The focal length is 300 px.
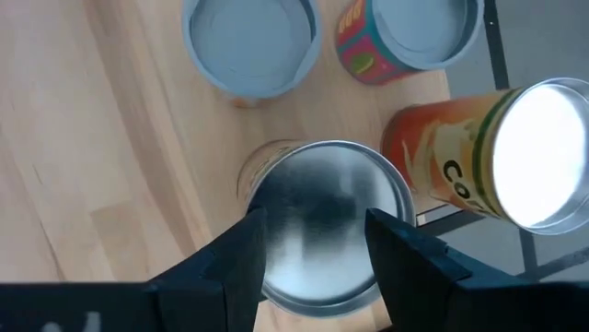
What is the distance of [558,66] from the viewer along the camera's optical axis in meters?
1.424

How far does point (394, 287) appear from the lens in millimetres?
83

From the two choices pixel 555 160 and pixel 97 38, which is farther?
pixel 97 38

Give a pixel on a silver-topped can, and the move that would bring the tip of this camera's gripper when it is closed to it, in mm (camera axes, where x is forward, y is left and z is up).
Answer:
(328, 199), offset (5, -3, 6)

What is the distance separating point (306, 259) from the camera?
11.4cm

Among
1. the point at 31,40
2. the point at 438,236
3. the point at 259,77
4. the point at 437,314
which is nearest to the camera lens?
the point at 437,314

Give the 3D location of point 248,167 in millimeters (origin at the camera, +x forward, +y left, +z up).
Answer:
(175, 26, 1)

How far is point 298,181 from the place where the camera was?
4.50 inches

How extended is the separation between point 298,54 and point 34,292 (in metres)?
0.137

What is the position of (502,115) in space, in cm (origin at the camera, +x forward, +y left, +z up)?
(12.4, -8.9, 2.2)

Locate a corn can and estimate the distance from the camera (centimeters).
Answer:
(442, 171), 15.4 centimeters

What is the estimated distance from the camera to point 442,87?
22.2cm

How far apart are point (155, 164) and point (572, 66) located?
194.7 cm

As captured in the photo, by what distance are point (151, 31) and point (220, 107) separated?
19.1 centimetres

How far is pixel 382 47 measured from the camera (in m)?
0.158

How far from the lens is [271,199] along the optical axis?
115mm

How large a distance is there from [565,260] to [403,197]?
84.45 inches

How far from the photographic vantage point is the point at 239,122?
19.6 cm

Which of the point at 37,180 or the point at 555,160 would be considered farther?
the point at 37,180
